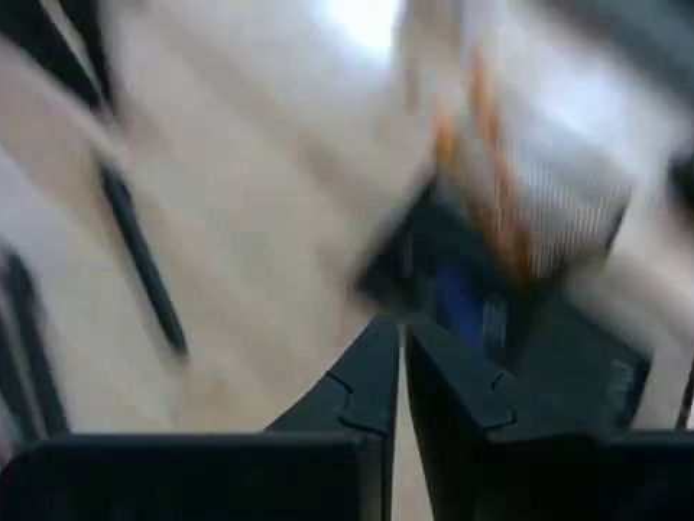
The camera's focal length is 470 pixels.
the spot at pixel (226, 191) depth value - 32.0 centimetres.
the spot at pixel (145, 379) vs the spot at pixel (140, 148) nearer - The spot at pixel (145, 379).
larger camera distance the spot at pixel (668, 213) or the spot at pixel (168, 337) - The spot at pixel (668, 213).
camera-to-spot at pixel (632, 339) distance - 33.8 centimetres.
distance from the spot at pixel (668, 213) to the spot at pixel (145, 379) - 43.1 centimetres.
